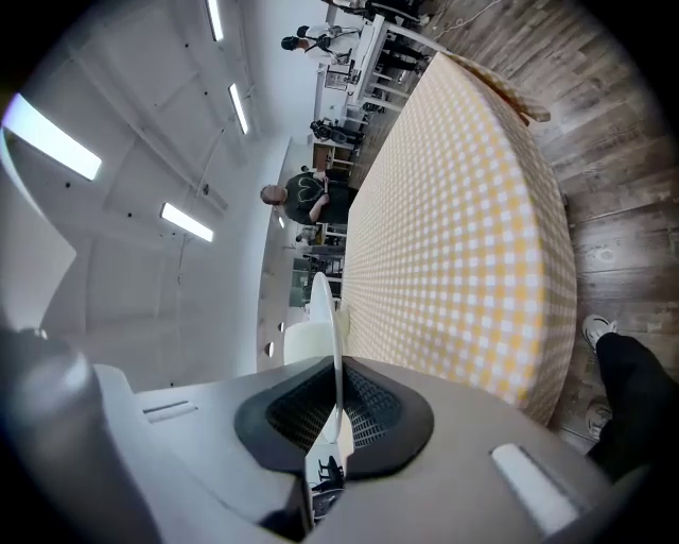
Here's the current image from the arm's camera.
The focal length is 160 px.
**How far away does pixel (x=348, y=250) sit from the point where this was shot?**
Depth: 0.801 m.

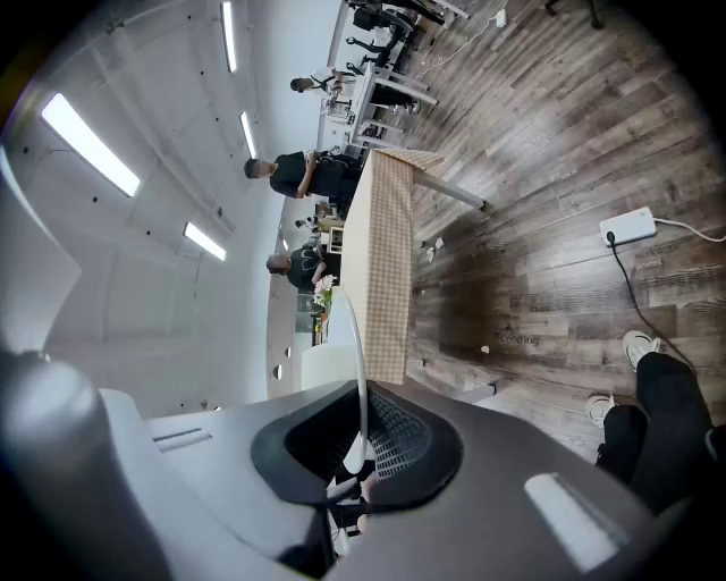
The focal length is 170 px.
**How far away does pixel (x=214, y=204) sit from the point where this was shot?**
Depth: 2.350 m.

